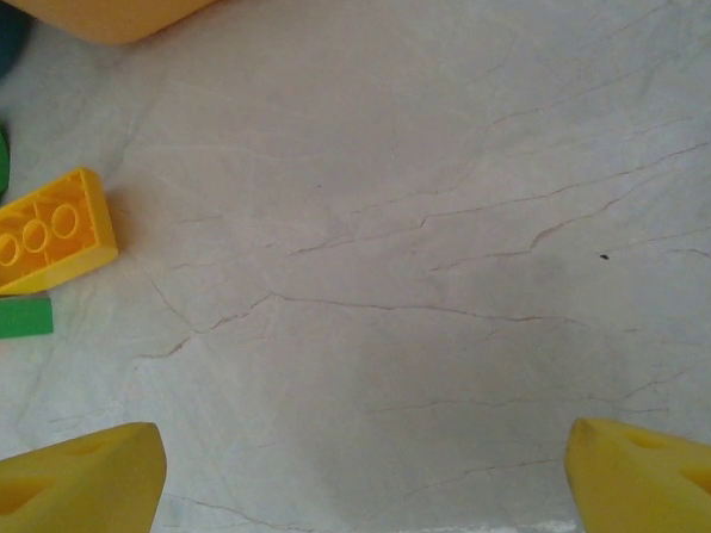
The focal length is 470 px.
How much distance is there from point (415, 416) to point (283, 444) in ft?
0.163

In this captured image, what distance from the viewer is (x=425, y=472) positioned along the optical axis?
0.151 m

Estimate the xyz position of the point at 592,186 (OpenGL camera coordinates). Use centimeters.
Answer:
(7.1, 2.4, -13.9)

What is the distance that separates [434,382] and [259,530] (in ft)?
0.281

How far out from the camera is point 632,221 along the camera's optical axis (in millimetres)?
135

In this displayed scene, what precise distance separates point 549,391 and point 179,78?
17.8 cm

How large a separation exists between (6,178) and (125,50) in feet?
0.272

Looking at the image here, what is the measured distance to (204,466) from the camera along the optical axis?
17.7cm

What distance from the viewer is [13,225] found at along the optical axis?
0.185 m

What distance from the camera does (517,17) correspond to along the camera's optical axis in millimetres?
148

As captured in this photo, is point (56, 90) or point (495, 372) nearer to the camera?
point (495, 372)

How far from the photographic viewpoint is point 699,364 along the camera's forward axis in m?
0.129

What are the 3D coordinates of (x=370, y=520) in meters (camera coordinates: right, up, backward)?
(0.005, -0.085, -0.156)

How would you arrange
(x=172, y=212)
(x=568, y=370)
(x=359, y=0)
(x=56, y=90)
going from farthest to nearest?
1. (x=56, y=90)
2. (x=172, y=212)
3. (x=359, y=0)
4. (x=568, y=370)

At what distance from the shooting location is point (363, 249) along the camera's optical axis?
16.0 centimetres

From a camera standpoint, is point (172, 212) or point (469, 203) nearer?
point (469, 203)

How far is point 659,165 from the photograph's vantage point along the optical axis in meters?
0.134

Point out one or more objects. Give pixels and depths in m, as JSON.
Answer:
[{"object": "yellow brick", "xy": [44, 233], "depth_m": 0.181}]
